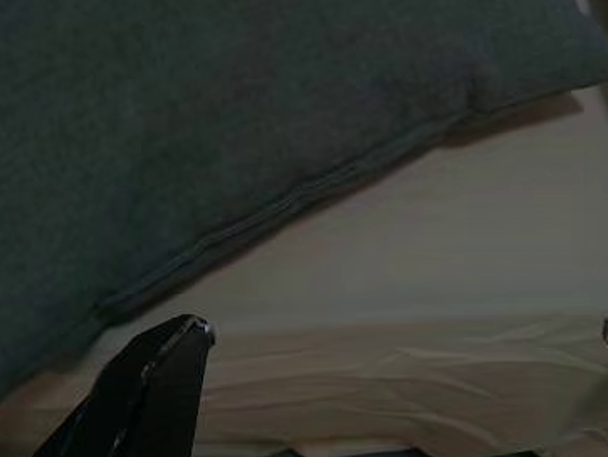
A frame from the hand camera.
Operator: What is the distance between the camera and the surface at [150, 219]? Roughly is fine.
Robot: About 32 cm
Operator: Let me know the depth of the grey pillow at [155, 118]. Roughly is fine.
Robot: About 32 cm
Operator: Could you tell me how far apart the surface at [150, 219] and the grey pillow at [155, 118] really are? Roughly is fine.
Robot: About 5 cm
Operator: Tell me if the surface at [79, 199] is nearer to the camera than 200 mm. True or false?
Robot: False
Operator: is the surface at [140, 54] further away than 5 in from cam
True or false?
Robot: True
